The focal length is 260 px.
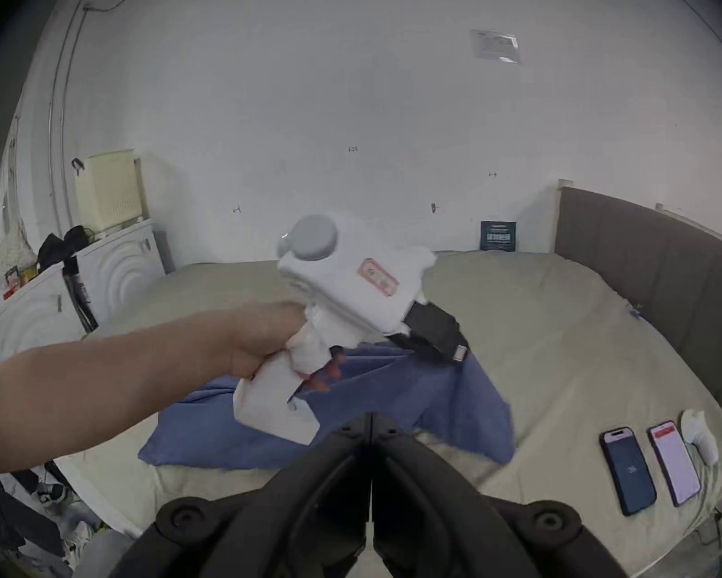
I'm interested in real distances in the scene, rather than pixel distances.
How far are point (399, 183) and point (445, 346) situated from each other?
972 mm

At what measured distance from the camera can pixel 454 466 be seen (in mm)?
276

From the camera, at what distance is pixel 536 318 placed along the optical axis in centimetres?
52.6

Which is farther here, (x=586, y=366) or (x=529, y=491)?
(x=586, y=366)

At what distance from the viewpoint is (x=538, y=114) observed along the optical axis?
2.643 feet

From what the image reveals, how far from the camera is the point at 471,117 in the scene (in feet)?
2.914

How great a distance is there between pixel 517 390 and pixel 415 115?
1.074 m

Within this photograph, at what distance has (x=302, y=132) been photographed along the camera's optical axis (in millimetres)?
1029

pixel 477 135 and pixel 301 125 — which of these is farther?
pixel 301 125

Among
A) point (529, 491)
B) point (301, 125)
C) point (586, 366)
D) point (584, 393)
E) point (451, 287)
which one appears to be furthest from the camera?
point (301, 125)

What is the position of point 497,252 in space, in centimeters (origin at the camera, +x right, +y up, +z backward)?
(58.5, 16.2, -101.3)

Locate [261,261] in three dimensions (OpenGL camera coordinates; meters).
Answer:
(-0.490, 0.137, -1.217)

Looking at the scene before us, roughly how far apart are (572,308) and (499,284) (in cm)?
24.0

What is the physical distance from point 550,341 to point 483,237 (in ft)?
2.511

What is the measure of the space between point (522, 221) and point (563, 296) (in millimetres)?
595

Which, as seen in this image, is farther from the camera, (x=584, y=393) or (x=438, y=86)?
(x=438, y=86)

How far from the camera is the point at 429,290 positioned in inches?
29.30

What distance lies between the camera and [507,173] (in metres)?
0.961

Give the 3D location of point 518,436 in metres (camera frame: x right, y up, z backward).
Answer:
(0.228, -0.214, -0.289)

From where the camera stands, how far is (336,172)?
109.2 cm

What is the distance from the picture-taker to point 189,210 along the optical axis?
1276 mm

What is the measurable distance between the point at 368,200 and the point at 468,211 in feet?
1.480

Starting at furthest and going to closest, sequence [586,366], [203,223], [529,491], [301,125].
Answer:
[203,223], [301,125], [586,366], [529,491]
